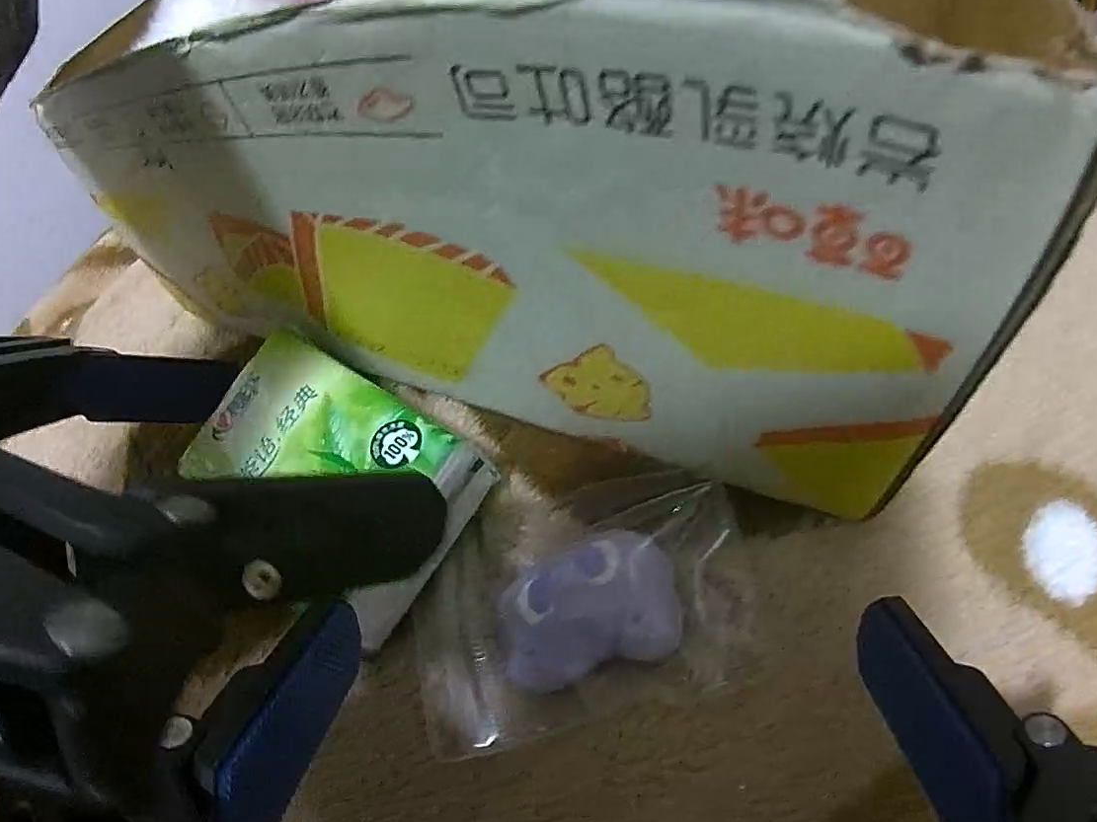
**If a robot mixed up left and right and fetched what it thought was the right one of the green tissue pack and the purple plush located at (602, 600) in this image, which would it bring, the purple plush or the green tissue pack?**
the green tissue pack

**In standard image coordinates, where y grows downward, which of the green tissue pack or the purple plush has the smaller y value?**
the green tissue pack

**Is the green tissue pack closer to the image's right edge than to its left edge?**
no

